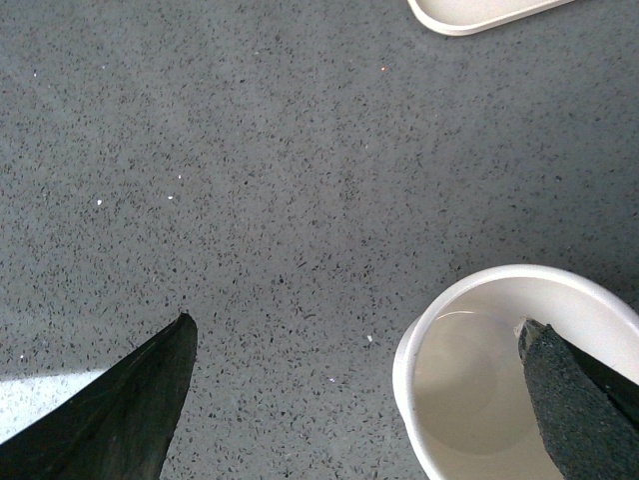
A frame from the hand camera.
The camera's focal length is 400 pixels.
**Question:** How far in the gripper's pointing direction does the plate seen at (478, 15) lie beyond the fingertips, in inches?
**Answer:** 10.0 in

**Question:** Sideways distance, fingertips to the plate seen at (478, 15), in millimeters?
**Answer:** right 108 mm

